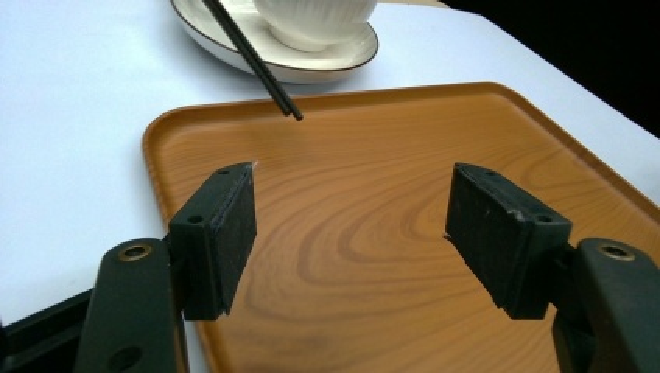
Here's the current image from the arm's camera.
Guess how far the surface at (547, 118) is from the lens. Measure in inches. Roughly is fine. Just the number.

14

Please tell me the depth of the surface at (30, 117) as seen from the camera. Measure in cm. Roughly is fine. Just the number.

19

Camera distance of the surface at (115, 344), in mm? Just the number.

48

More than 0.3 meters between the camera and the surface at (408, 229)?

no

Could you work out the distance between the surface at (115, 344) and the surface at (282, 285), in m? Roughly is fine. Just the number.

0.12

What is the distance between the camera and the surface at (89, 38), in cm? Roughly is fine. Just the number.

25

